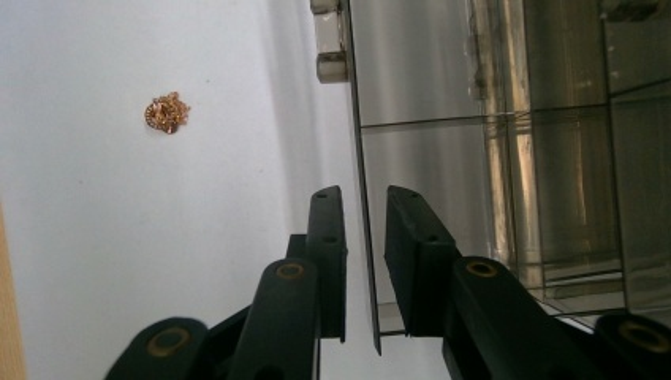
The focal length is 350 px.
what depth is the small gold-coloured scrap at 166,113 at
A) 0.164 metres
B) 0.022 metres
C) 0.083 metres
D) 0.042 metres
A) 0.164 metres
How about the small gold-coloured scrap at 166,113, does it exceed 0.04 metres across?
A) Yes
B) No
B) No
